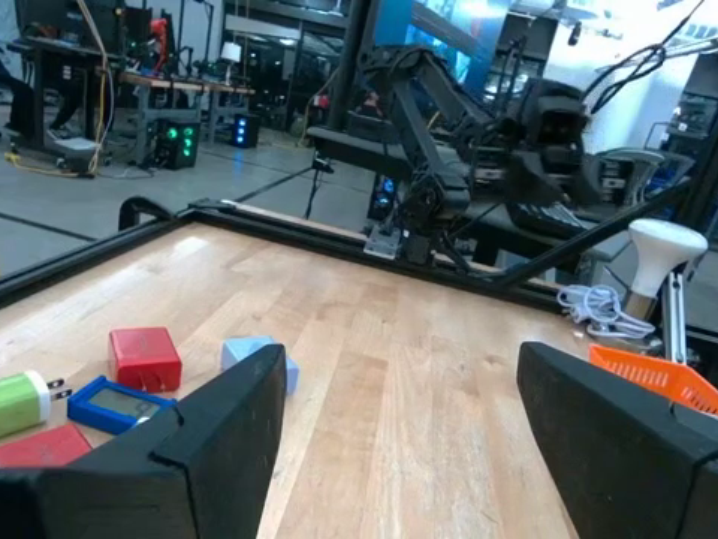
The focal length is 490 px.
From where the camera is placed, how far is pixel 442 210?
71.1 cm

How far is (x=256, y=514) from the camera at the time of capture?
85 mm

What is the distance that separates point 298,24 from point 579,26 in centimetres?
253.5

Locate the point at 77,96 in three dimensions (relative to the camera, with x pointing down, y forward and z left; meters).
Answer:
(-1.341, 3.726, 2.190)

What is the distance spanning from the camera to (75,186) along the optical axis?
359.8cm

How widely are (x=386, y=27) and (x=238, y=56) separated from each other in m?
4.062

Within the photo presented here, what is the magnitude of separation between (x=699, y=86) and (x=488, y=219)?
348.2 cm

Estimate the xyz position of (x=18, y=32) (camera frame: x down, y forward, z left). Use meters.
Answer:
(-1.731, 3.497, 2.485)

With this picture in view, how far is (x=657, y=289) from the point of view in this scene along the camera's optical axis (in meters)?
0.663

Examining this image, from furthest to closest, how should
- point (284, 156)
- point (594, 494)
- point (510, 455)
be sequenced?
point (284, 156) → point (510, 455) → point (594, 494)

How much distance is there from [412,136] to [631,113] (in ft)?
12.752

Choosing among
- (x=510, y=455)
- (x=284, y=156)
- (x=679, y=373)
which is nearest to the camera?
(x=510, y=455)

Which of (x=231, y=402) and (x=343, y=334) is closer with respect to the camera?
(x=231, y=402)

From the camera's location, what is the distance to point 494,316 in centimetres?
67.9

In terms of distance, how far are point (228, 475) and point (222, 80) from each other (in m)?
5.125

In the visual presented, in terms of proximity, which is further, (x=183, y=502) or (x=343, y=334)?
(x=343, y=334)

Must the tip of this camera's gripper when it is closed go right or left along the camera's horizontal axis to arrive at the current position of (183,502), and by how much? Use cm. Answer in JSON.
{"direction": "left", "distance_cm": 3.1}

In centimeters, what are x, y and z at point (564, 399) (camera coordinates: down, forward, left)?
(2.3, 8.7, -3.7)

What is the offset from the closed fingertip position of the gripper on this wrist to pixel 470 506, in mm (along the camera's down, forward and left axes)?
(143, 221, -67)

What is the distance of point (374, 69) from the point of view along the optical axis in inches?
30.61

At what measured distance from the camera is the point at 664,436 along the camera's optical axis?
0.209 feet

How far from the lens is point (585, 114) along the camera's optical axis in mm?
542

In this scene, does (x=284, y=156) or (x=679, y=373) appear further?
(x=284, y=156)

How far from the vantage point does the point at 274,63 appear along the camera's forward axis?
188.55 inches

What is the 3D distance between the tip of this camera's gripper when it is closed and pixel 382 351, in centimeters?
40.9

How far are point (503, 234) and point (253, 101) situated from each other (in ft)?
14.560

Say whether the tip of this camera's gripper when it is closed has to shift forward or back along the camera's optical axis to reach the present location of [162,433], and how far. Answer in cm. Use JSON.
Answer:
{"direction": "back", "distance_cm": 4.4}
